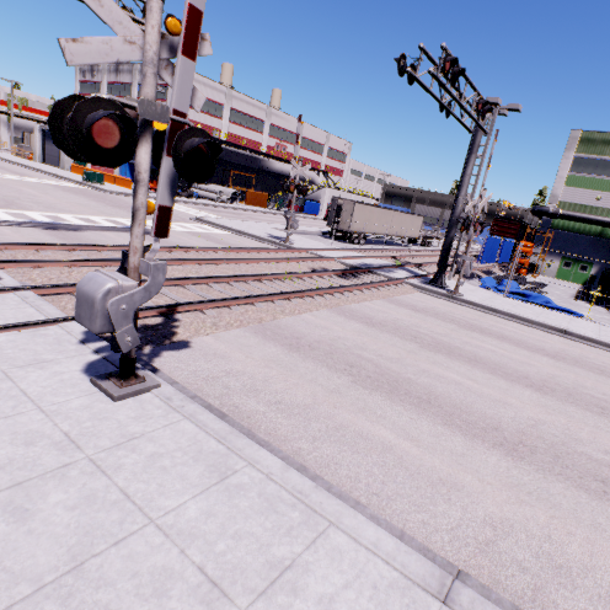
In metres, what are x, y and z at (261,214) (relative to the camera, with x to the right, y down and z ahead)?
(-5.06, -10.97, 48.25)

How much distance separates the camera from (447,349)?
11.2m

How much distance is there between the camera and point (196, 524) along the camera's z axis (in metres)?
3.97

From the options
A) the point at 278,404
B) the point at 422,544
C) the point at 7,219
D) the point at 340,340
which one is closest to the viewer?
the point at 422,544

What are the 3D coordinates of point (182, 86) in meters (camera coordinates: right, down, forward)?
(-1.59, -2.89, 5.34)

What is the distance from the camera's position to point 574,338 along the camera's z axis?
15247mm

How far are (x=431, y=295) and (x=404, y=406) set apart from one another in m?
12.3

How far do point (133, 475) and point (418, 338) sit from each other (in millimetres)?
9115

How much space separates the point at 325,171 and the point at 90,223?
56.8 m

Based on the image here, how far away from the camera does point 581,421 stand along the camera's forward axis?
8.14 m

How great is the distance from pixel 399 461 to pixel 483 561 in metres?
1.72

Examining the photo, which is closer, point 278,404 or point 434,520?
point 434,520

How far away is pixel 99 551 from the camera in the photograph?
358 cm

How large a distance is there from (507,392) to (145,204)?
848 cm

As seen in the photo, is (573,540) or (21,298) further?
(21,298)

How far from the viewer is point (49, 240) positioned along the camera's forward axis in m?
15.4

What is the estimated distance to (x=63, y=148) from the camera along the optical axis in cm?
480

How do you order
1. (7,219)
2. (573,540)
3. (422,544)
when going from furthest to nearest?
(7,219), (573,540), (422,544)

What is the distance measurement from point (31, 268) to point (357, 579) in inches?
449

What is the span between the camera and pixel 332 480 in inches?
206

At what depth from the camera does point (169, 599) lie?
10.7 feet

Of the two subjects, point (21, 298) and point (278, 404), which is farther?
point (21, 298)

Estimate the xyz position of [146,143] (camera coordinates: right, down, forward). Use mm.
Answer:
(-1975, -2054, 5175)
